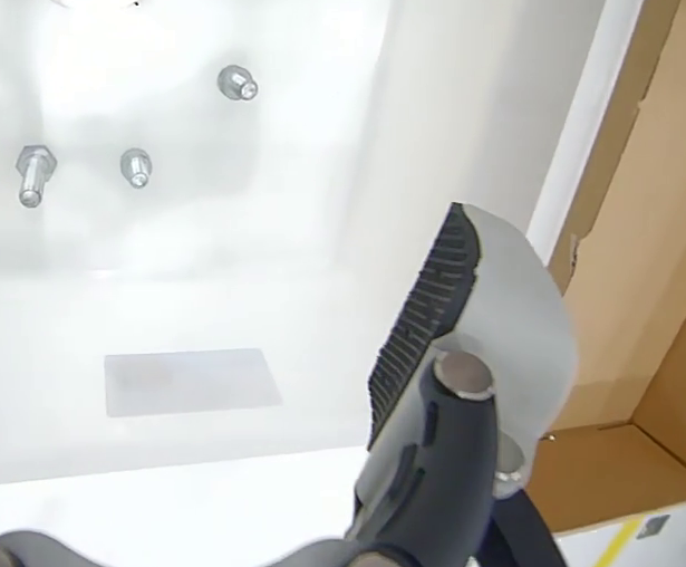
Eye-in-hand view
[INFO] estimated depth of pixel x=49, y=529 (centimeters): 29
[INFO] pixel x=201, y=5 compared to pixel x=361, y=210, nearer: pixel x=201, y=5
[INFO] pixel x=614, y=185 vs pixel x=182, y=400 farther: pixel x=614, y=185
